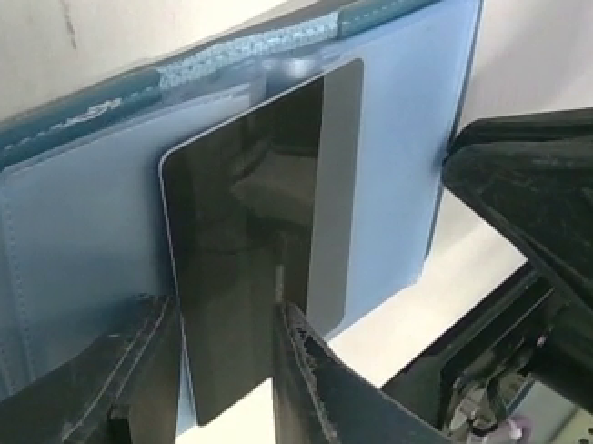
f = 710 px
deeper object, pixel (513, 430) vs pixel (231, 259):
pixel (513, 430)
distant one of pixel (399, 372), pixel (20, 190):
pixel (399, 372)
pixel (251, 397) depth value:
8in
nearer the camera, pixel (333, 370) or pixel (148, 126):
pixel (333, 370)
